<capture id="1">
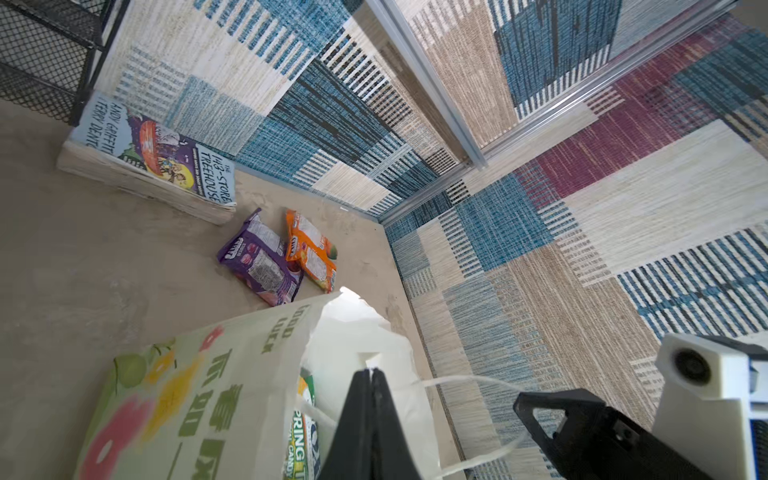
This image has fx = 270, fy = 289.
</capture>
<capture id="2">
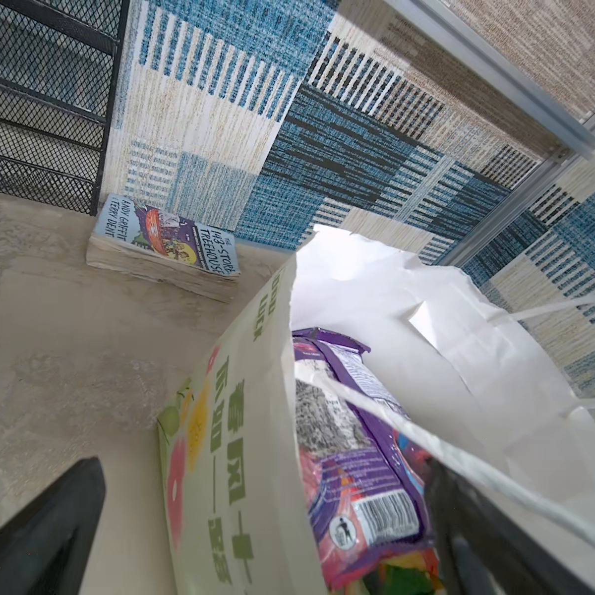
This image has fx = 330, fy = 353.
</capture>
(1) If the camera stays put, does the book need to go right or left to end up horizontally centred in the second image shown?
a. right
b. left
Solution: a
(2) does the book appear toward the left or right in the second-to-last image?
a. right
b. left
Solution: b
